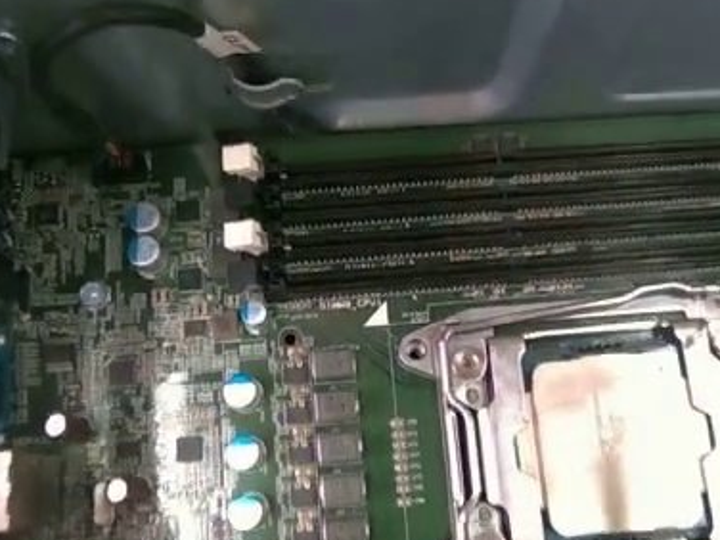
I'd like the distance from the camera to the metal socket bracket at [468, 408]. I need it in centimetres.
The camera is 19.0 centimetres from the metal socket bracket at [468, 408].
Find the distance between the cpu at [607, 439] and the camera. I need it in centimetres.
It's about 18.4 centimetres away.
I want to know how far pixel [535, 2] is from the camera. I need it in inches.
6.7 inches, roughly.
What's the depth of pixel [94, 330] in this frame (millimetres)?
Depth: 203 millimetres.
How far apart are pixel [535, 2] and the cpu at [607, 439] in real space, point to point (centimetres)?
Somewhere around 10.6 centimetres.
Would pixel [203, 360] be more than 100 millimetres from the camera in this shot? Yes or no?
yes
